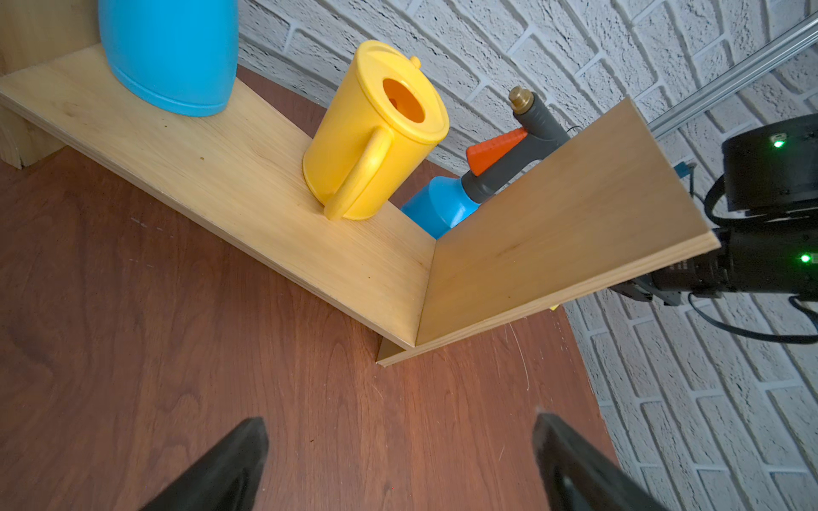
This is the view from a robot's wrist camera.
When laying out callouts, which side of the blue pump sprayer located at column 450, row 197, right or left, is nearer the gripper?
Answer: Left.
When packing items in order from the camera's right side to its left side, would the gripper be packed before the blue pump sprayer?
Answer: No.
